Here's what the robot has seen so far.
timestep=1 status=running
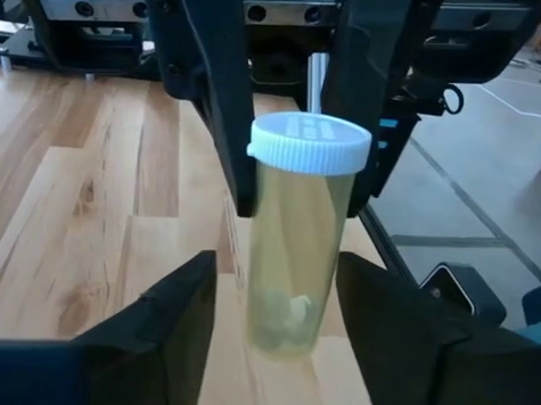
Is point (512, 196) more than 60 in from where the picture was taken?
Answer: Yes.
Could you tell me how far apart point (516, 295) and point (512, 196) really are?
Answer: 38.5 in.
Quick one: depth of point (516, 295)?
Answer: 66.4 in.
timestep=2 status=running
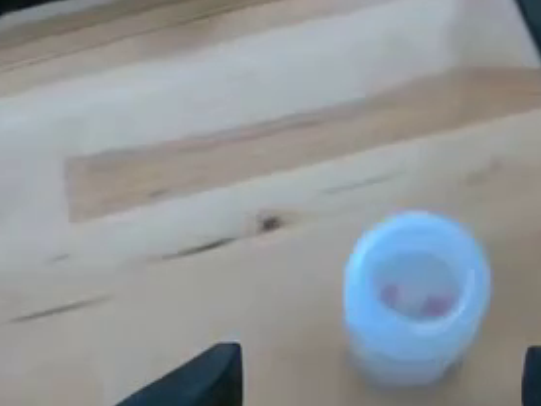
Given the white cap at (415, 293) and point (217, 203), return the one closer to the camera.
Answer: The white cap at (415, 293).
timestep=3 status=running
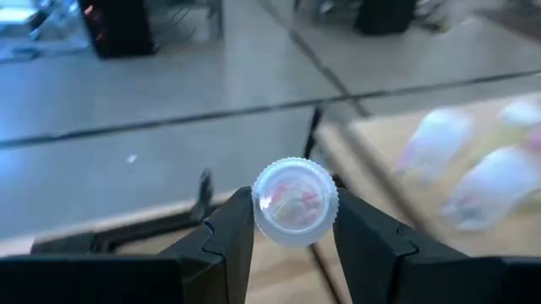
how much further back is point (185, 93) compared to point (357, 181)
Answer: 66.4 in.
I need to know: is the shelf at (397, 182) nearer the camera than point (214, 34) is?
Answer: Yes.
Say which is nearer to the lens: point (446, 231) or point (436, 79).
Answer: Point (446, 231).
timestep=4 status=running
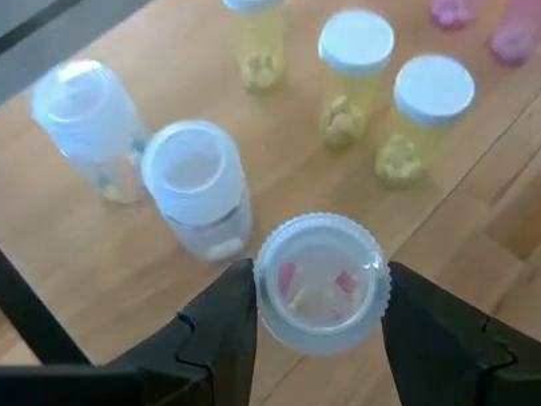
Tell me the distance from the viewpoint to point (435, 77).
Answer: 6.0 in.
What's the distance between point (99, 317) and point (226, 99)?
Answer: 4.7 in.
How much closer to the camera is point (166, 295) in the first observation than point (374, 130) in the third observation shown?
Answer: 8.5 in.
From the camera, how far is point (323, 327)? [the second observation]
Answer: 7.7 in.
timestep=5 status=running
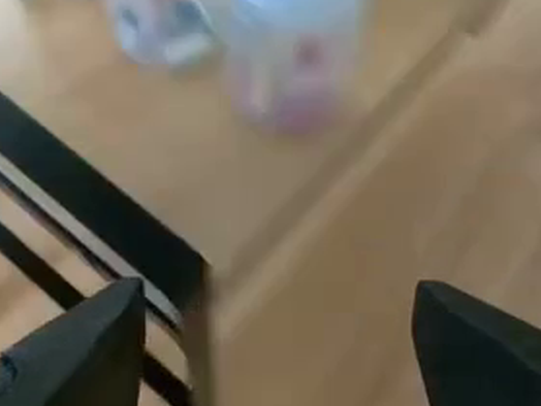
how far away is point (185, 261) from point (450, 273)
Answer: 8.9 in.
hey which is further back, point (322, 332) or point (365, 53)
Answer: Point (322, 332).
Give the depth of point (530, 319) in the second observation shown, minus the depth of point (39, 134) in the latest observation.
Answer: 1.9 in.
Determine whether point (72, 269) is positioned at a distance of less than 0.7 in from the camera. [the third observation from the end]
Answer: No.
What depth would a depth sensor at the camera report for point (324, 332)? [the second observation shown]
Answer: 7.7 in.
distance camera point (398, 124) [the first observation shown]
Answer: 26.3 in.
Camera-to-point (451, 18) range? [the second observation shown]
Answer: 9.3 in.
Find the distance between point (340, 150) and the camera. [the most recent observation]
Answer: 7.2 in.
